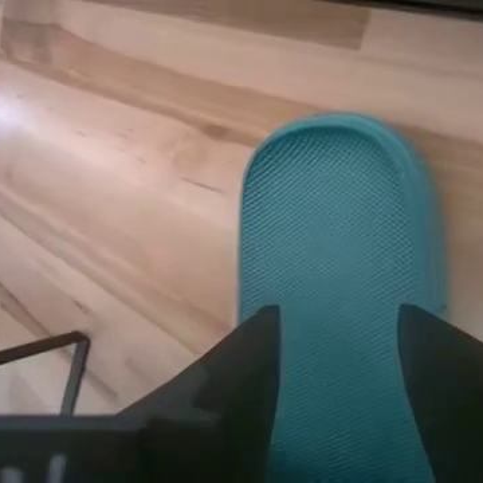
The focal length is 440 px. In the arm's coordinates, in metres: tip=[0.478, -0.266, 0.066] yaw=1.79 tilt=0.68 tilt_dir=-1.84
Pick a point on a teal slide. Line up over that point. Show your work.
Teal slide: at (341, 248)
Spot straight below the gripper: (416, 292)
Error right in the picture ≈ -0.028 m
Error up in the picture ≈ 0.013 m
Picture right, in the arm's axes = (cos(yaw), sin(yaw)) = (cos(1.79), sin(1.79)) = (-0.217, 0.976)
Picture up, in the arm's axes = (-sin(yaw), cos(yaw)) = (-0.976, -0.217)
Move = error right × picture right + error up × picture up = -0.028 × (-0.217, 0.976) + 0.013 × (-0.976, -0.217) = (-0.007, -0.030) m
New position = tip + move = (0.478, -0.266) + (-0.007, -0.030) = (0.471, -0.296) m
Length of the move = √((-0.007)² + (-0.030)²) = 0.031 m
Lined up before the move (within 0.02 m)? 0.031 ≥ 0.02, so no
